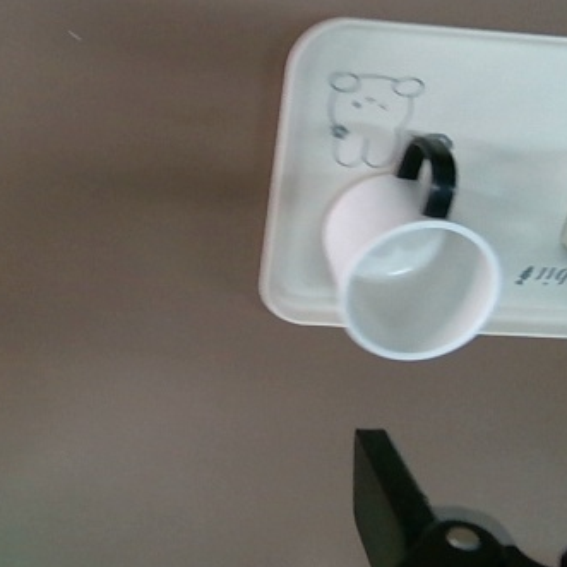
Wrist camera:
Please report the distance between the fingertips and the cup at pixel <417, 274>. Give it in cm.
Around 35.2 centimetres to the cup at pixel <417, 274>.
